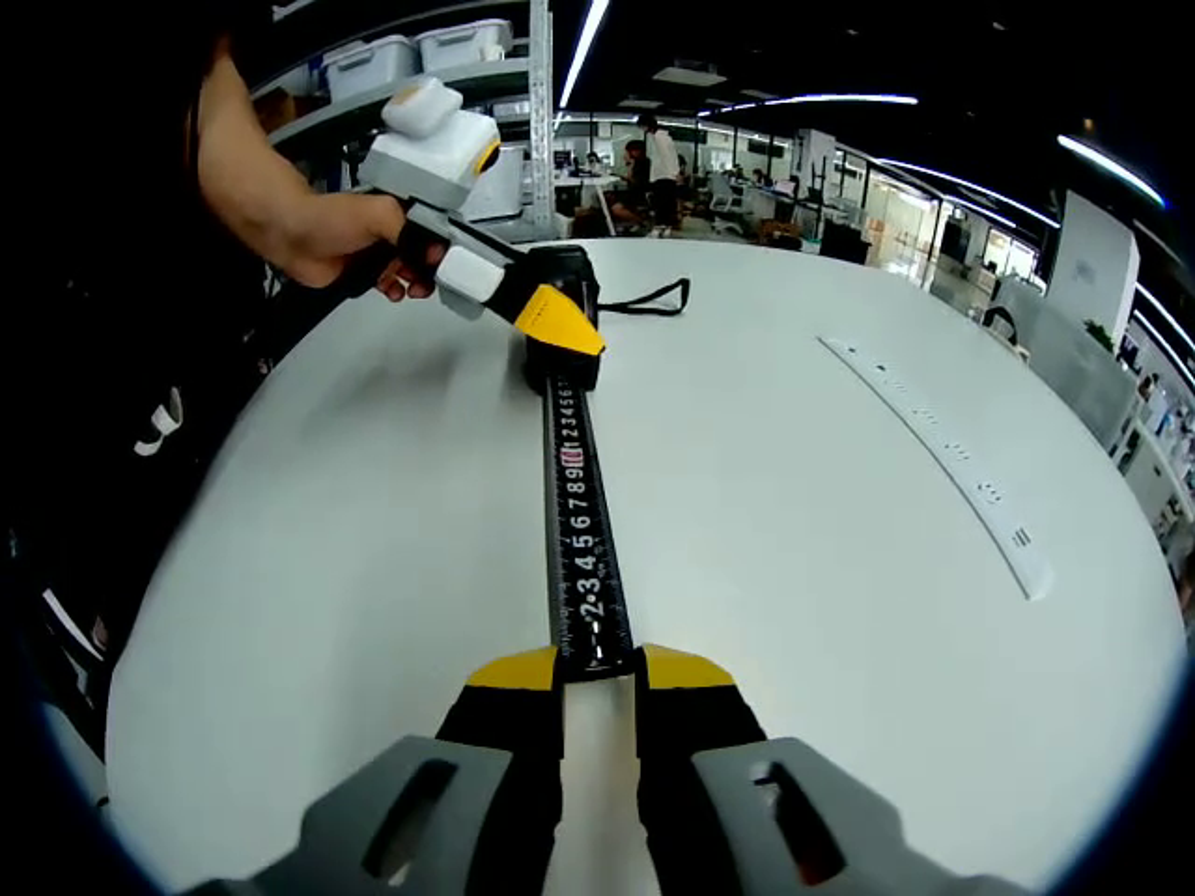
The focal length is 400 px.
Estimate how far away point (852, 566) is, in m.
0.15
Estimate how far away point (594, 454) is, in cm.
19.0
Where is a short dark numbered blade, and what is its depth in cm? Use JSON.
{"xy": [594, 644], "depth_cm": 11.6}
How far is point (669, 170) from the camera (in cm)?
298.1
